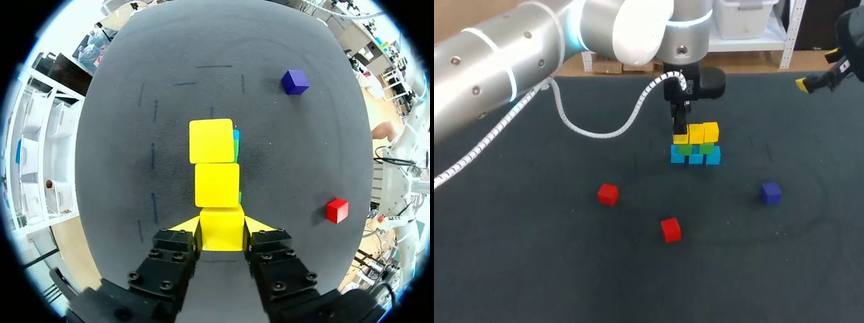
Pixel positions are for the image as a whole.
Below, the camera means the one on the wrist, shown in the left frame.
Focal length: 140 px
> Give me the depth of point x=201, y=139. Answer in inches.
3.8 inches
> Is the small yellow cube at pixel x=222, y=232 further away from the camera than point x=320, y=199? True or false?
false
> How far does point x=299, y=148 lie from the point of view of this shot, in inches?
7.3 inches
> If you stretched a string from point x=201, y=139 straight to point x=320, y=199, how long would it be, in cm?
21.0 centimetres
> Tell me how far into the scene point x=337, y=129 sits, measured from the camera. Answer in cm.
18.8 centimetres
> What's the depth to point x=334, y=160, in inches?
7.4 inches
